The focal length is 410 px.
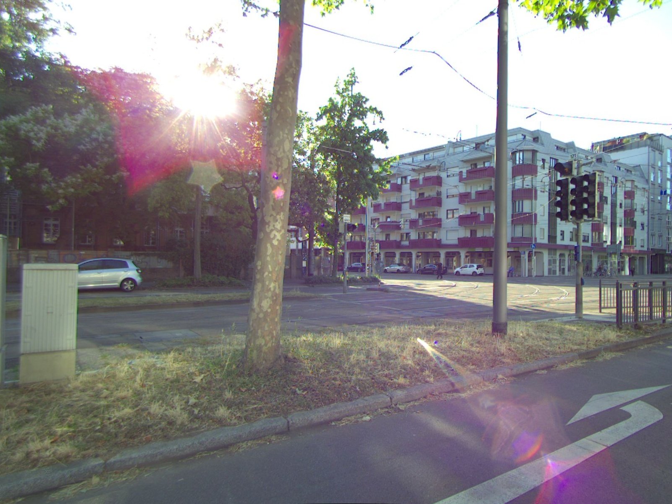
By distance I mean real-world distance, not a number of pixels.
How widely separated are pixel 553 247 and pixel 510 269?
8.02 metres

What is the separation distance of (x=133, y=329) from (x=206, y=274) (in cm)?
1433

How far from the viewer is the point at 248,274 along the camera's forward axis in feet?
15.3

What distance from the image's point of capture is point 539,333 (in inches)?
272

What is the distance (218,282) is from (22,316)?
748 inches

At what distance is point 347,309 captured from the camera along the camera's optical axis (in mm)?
12383

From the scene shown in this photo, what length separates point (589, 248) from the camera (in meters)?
49.1

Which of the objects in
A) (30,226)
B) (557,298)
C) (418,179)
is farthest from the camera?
(418,179)

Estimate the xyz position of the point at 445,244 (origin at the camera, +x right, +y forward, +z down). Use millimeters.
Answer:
(15029, 56307, -958)

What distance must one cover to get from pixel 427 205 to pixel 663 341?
52466 mm

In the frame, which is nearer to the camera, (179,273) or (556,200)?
(556,200)

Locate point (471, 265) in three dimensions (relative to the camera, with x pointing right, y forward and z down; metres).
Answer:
(16.89, 50.88, 1.65)

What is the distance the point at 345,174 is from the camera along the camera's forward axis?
2516 cm

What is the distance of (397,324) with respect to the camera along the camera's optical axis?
7.92 metres

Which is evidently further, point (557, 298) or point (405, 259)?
point (405, 259)

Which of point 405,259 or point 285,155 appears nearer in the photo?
point 285,155

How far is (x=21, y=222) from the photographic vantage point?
37.3m

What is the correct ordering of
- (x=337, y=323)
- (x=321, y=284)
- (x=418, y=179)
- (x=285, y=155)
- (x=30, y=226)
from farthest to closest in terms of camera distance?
(x=418, y=179) → (x=30, y=226) → (x=321, y=284) → (x=337, y=323) → (x=285, y=155)

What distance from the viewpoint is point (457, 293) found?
59.8 ft

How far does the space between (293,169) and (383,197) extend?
41.1 meters

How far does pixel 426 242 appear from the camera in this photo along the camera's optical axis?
57174 millimetres

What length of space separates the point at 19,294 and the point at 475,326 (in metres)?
6.92

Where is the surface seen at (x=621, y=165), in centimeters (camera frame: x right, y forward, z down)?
(4834, 6820, -1404)
